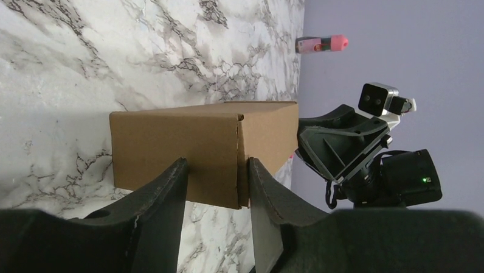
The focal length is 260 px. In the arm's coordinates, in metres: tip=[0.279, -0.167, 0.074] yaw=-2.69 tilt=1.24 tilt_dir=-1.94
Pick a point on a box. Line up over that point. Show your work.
Box: at (217, 134)
Where the gripper would land: (215, 163)
Offset right in the picture: about -0.003 m
Offset up in the picture: about 0.017 m
Picture right, in the arm's axes = (cos(yaw), sin(yaw)) = (cos(-2.69), sin(-2.69)) = (-0.900, -0.436)
Picture up, in the arm's axes = (-sin(yaw), cos(yaw)) = (0.436, -0.900)
Move = offset right * picture right + offset up * picture up = -0.003 * (-0.900, -0.436) + 0.017 * (0.436, -0.900) = (0.010, -0.014) m
Target = tip + move = (0.279, -0.167) + (0.010, -0.014) = (0.289, -0.181) m
Length of the move = sqrt(0.010^2 + (-0.014)^2) = 0.017 m
Already lined up (within 0.02 m)? 0.017 < 0.02, so yes
